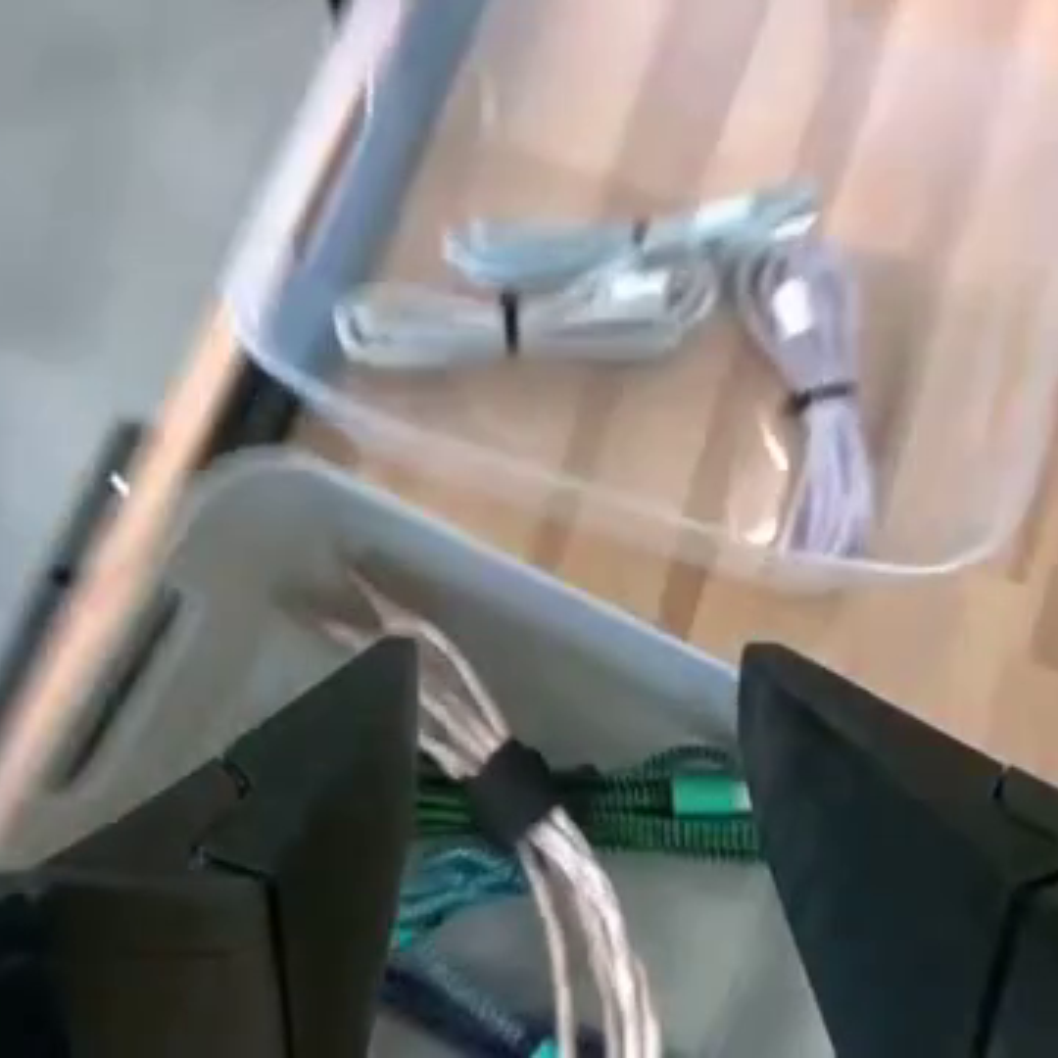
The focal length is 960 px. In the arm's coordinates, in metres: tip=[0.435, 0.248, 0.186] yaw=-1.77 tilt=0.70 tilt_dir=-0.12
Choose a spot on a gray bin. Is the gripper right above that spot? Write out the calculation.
Gray bin: at (260, 527)
Going straight down, the gripper lands at: (580, 799)
Gap right in the image ≈ -0.074 m
Gap up in the image ≈ 0.059 m
Image right, in the arm's axes = (cos(yaw), sin(yaw)) = (cos(-1.77), sin(-1.77)) = (-0.198, -0.980)
Image up, in the arm's axes = (-sin(yaw), cos(yaw)) = (0.980, -0.198)
Move = gap right * image right + gap up * image up = -0.074 * (-0.198, -0.980) + 0.059 * (0.980, -0.198) = (0.072, 0.061) m
New position = tip + move = (0.435, 0.248) + (0.072, 0.061) = (0.507, 0.309) m
Distance to move = sqrt(0.072^2 + 0.061^2) = 0.094 m
Lined up (within 0.02 m)? 0.094 >= 0.02, so no
